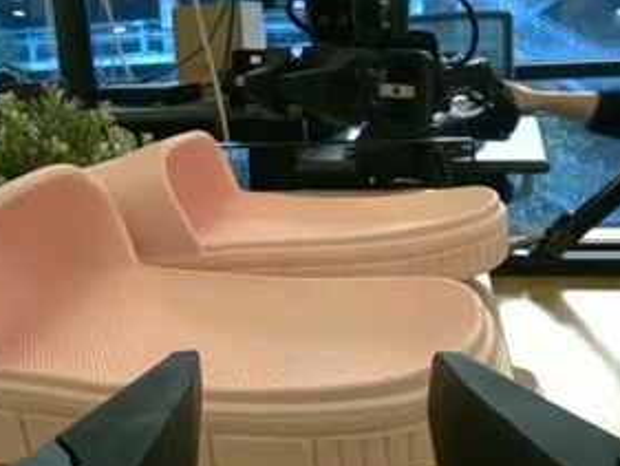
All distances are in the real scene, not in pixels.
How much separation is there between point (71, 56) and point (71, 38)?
0.027m

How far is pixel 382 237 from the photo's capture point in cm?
26.5

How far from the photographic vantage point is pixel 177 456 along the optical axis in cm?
8.4

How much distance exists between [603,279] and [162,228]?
681 millimetres

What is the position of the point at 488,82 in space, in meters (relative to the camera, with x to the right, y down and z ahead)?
(0.230, -0.195, 0.958)

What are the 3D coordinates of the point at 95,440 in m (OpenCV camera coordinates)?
(-0.022, 0.022, 0.072)

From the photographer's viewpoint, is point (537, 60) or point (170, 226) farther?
point (537, 60)

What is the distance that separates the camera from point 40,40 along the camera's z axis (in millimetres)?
3079

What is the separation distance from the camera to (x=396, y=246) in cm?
26.1

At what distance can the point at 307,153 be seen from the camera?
1081 millimetres

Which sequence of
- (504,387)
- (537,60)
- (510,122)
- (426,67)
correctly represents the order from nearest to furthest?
(504,387), (426,67), (510,122), (537,60)

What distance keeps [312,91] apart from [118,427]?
49.9 cm

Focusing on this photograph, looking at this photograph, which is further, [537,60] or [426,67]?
[537,60]

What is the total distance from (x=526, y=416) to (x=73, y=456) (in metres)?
0.051

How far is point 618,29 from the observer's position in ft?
8.972

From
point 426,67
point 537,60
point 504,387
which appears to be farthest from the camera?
point 537,60

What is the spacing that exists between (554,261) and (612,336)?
0.635 ft

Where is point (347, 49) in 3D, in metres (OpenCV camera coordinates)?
(0.029, -0.148, 0.589)

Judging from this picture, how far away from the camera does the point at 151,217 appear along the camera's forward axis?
260mm

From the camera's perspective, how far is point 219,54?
122.0cm

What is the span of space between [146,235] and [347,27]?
0.393 metres

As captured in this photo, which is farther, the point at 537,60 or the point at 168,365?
the point at 537,60

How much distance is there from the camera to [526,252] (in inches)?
33.72
